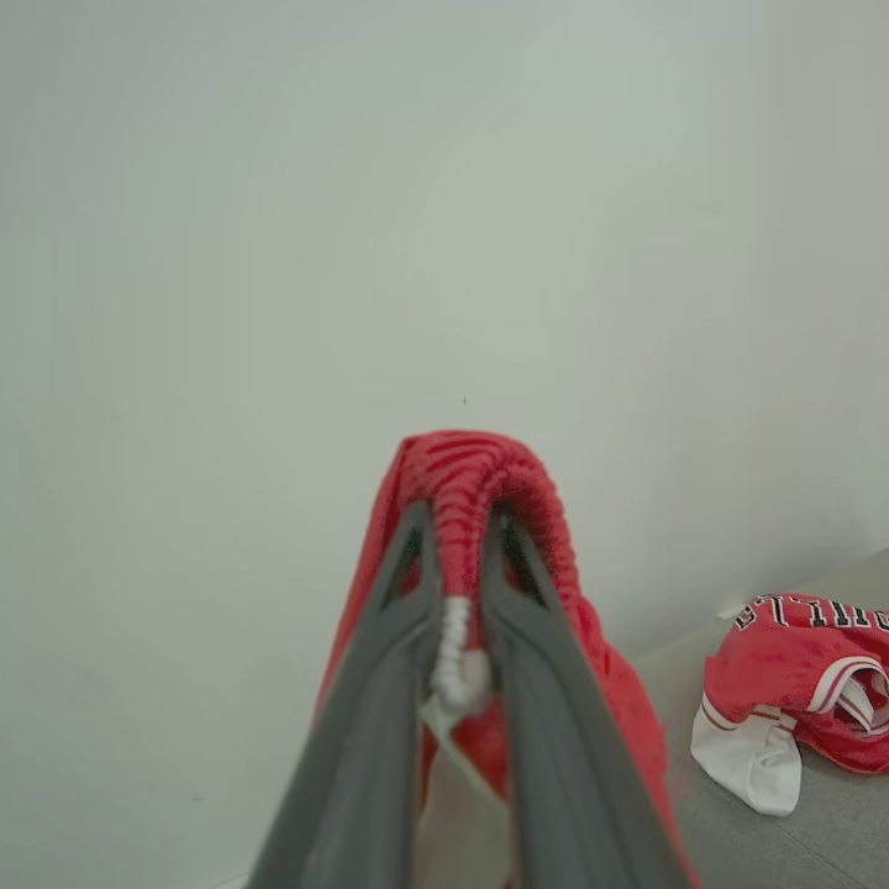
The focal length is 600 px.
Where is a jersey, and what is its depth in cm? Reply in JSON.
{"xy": [822, 679], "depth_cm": 46.5}
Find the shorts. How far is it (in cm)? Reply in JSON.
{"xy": [463, 488], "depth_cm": 9.3}
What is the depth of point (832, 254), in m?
1.027
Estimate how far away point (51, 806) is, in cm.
55.0
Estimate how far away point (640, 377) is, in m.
0.846
